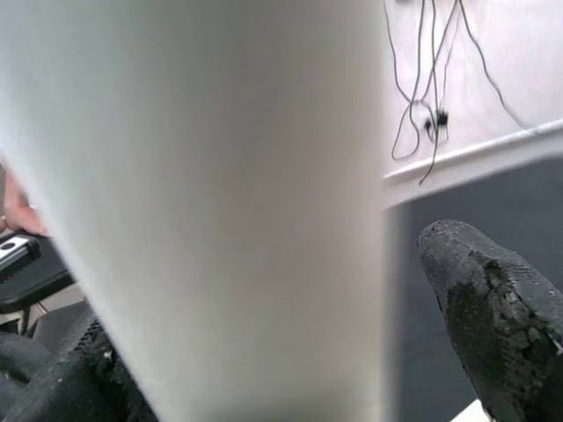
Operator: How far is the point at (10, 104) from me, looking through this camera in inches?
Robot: 1.7
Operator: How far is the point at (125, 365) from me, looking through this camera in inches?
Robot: 2.2
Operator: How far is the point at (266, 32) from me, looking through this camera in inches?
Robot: 1.6
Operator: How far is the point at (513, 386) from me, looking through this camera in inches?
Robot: 2.4
